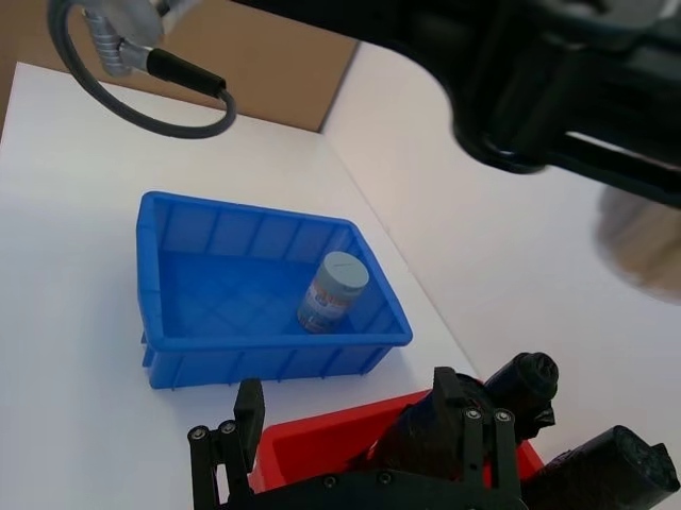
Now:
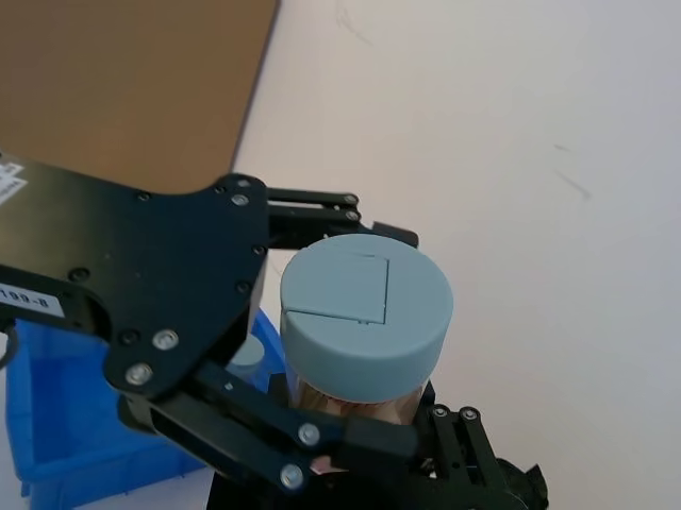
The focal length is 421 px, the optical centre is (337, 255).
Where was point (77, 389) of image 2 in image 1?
[187, 282]
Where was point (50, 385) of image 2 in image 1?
[164, 274]
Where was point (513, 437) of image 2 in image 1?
[623, 410]
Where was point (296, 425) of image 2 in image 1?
on the gripper
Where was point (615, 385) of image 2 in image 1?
out of view
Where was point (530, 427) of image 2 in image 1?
[648, 404]
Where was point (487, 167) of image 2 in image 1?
hidden
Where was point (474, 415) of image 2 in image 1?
on the gripper
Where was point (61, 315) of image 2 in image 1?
moved
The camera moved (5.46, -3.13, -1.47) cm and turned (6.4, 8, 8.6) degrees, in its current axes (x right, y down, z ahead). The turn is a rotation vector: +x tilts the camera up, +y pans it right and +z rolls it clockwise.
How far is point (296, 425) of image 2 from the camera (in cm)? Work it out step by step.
In image 1: it moves with the camera, so can't triangulate
Depth ≈ 10.0 cm
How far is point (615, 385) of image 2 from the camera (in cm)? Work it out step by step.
In image 1: out of view, so can't triangulate
Depth ≈ 34.7 cm
